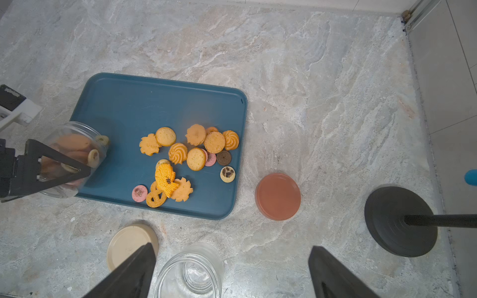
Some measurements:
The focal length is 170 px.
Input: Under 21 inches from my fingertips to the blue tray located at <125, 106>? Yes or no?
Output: Yes.
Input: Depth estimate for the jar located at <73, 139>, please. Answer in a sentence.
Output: In this image, the depth of the jar located at <73, 139> is roughly 11.5 inches.
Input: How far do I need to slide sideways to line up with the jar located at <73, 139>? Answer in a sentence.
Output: The side offset from the fingertips to the jar located at <73, 139> works out to 10.9 inches to the left.
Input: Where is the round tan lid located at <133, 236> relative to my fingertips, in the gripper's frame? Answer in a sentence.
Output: Move 7.0 inches to the left, 6.4 inches down and 5.7 inches forward.
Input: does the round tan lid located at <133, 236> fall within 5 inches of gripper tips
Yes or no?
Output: No.
